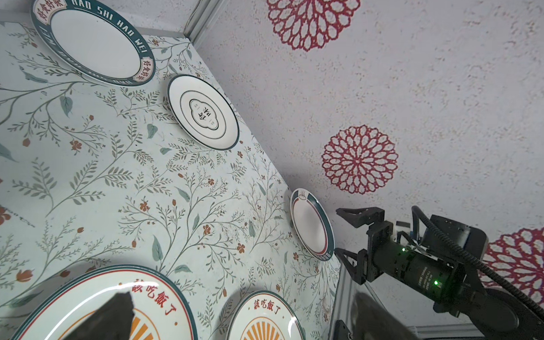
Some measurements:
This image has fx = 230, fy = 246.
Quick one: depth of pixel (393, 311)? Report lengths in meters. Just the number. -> 0.73
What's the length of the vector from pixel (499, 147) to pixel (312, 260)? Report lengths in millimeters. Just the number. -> 430
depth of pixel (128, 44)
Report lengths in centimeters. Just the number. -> 40
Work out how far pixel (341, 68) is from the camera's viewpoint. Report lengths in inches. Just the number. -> 22
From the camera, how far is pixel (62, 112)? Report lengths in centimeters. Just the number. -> 27
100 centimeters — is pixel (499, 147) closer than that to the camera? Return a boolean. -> True
